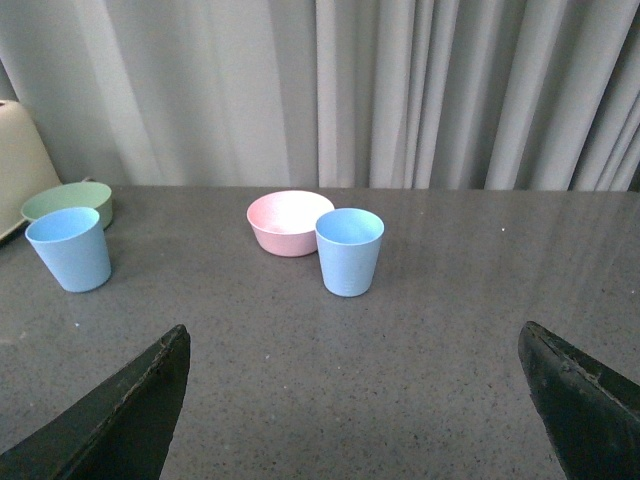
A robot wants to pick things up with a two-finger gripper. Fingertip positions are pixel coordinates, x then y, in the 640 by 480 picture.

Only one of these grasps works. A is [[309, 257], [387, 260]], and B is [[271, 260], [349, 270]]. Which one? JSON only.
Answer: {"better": "A", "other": "finger_hits_object"}

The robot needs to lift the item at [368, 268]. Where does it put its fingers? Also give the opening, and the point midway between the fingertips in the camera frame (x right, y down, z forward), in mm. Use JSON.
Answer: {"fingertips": [[309, 260], [386, 265]], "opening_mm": 84, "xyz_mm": [29, 20, 435]}

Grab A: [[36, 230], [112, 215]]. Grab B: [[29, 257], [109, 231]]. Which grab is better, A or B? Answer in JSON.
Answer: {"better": "B", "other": "misses"}

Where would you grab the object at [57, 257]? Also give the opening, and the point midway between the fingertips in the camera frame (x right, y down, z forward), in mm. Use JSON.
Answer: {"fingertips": [[29, 259], [111, 233]], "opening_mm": 90, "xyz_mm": [-296, 1, 471]}

